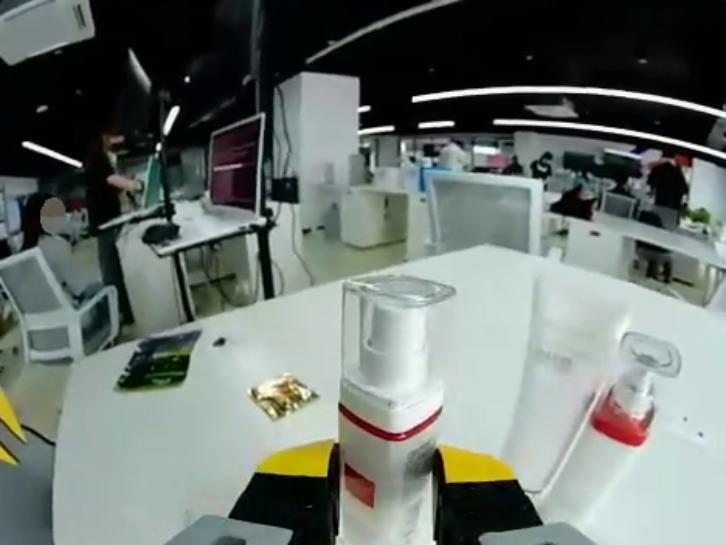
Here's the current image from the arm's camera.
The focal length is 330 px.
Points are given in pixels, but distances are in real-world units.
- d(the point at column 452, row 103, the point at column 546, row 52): 2.5 m
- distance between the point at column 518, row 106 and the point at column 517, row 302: 5.9 m
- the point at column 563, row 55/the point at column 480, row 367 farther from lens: the point at column 563, row 55
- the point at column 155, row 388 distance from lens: 0.3 m
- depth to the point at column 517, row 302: 0.6 m
